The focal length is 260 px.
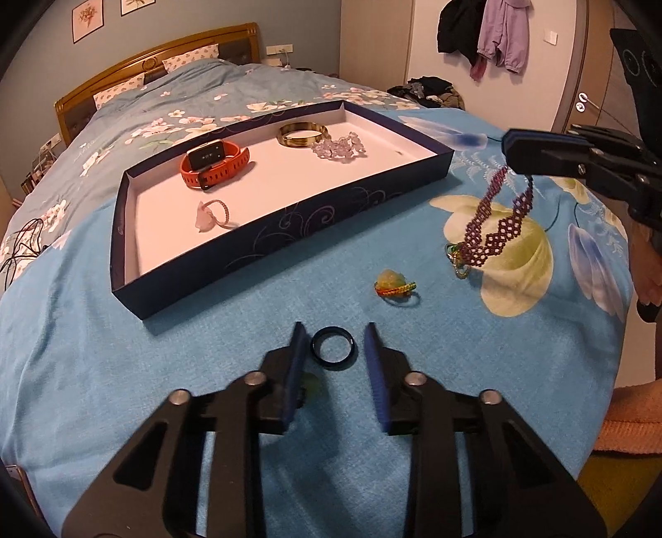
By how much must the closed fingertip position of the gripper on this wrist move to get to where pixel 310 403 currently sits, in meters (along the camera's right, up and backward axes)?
(-0.011, -0.029, 0.024)

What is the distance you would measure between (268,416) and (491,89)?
1800 mm

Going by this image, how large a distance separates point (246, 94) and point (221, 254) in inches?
39.86

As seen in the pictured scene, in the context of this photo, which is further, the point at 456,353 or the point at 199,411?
the point at 456,353

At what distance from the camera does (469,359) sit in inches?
4.70

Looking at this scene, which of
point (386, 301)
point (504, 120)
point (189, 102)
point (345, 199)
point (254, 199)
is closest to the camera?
point (386, 301)

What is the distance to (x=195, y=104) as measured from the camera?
0.707 metres

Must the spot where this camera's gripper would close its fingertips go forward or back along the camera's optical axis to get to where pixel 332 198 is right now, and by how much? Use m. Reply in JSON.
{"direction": "forward", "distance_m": 0.031}

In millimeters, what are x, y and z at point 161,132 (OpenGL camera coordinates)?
(-414, 323, -443)

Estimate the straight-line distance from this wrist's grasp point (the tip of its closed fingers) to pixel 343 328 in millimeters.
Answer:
6

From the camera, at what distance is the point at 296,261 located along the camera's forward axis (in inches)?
6.28

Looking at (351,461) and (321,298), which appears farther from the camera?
(321,298)

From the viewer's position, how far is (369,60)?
1695mm

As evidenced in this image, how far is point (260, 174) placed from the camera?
224mm

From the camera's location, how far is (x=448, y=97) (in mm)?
1249

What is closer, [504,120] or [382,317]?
[382,317]

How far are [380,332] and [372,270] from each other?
0.136ft

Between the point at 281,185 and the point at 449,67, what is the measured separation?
5.944ft

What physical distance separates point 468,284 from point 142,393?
0.688ft

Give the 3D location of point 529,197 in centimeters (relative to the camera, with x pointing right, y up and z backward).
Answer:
(10.3, 3.7, -10.2)

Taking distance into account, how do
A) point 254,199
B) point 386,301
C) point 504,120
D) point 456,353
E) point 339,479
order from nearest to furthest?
point 339,479
point 456,353
point 386,301
point 254,199
point 504,120

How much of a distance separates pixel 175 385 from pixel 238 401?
7.1cm

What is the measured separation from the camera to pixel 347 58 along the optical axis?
1870 millimetres

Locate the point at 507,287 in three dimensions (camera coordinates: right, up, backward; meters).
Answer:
(0.123, -0.014, -0.150)

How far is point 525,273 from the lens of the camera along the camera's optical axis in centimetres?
15.7

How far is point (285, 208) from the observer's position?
0.471ft

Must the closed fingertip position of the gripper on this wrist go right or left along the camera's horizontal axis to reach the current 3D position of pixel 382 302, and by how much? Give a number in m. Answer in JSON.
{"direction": "right", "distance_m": 0.028}
